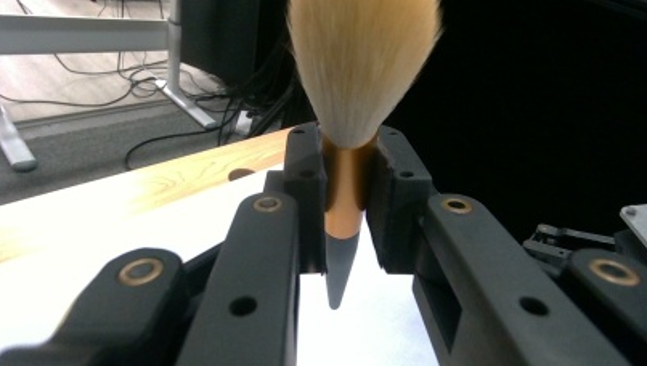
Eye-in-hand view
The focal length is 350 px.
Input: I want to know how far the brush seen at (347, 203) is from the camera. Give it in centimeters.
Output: 10.8 centimeters.
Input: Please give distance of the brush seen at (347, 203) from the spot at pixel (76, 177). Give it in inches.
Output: roughly 58.2 inches
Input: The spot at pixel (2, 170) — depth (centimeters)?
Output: 119.1 centimeters, roughly.
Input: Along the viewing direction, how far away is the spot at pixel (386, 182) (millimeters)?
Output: Around 92 millimeters.
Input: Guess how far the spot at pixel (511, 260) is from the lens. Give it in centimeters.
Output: That's 6.3 centimeters.
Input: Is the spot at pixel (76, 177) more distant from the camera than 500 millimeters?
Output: yes
